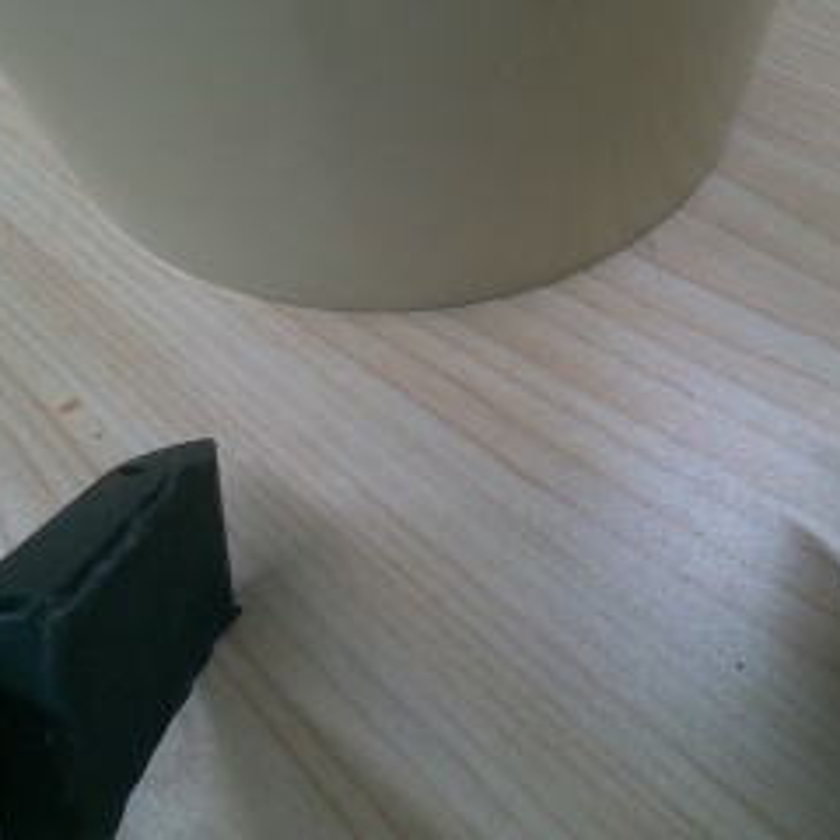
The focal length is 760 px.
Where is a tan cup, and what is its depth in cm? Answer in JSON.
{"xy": [358, 152], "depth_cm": 9.3}
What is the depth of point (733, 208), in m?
0.132
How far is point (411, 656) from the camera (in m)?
0.095
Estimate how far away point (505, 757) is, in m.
0.090
